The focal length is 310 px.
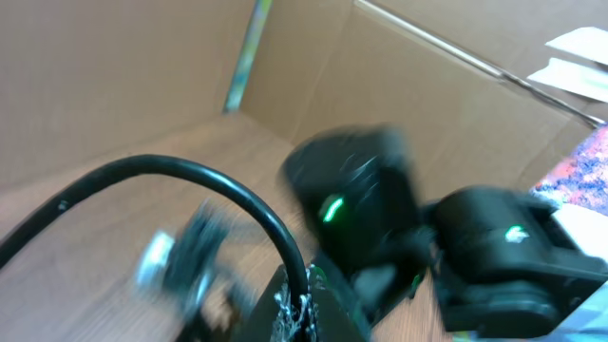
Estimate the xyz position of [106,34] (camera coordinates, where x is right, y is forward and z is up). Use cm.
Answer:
(-33.3, 51.3, 23.0)

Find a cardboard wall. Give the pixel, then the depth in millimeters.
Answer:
(427, 86), 751 millimeters

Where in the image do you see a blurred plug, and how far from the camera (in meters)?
(181, 258), 0.156 meters

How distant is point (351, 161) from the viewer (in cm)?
15.0

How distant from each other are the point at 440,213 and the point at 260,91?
830mm

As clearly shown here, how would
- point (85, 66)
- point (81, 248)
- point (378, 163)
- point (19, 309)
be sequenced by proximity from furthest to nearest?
1. point (85, 66)
2. point (81, 248)
3. point (19, 309)
4. point (378, 163)

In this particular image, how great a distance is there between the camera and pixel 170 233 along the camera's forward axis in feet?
1.845

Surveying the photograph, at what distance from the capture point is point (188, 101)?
2.573ft

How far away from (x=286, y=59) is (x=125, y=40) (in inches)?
17.04

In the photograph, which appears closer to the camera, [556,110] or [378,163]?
[378,163]

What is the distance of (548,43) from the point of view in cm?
62.6

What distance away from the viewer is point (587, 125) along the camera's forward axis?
64.8 cm

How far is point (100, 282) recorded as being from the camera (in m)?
0.453

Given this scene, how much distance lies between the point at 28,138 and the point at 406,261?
2.000ft

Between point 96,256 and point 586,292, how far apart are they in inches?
22.62

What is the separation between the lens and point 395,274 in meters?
0.186

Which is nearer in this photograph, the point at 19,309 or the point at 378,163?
the point at 378,163

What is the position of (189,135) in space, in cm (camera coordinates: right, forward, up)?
(-30.3, 80.7, 9.5)

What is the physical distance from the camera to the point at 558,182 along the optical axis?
72.3 centimetres
